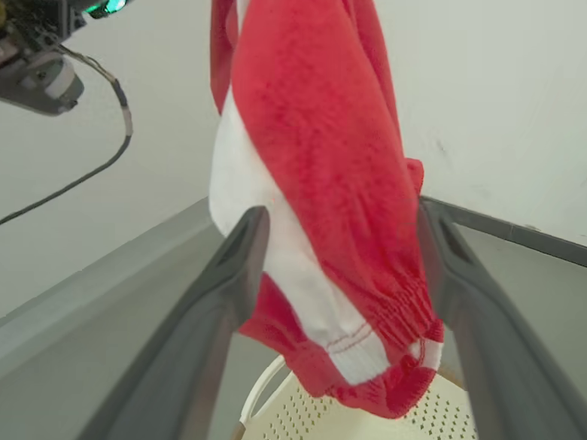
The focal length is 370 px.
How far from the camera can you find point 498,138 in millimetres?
618

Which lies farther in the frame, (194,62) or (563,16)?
(194,62)

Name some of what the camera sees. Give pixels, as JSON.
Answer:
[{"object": "hem", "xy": [384, 362]}]

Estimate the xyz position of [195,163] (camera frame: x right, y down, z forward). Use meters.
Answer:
(-0.196, -0.114, 0.775)

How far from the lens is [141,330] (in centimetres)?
78.7

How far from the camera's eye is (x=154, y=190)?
2.448ft

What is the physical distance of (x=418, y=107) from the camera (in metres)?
0.711

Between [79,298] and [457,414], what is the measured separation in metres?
0.763

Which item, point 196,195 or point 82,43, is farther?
point 196,195

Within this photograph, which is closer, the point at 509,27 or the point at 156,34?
the point at 509,27

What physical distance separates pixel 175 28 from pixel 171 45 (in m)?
0.029

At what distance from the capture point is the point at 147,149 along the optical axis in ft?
2.326

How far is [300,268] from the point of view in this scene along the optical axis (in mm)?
125

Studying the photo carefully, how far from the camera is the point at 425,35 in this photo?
62.8cm

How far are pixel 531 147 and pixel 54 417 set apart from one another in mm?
925

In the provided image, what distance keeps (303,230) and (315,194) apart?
0.041 feet

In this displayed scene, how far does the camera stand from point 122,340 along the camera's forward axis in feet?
2.550

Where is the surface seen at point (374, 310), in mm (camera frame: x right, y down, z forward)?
(28, 31, 127)
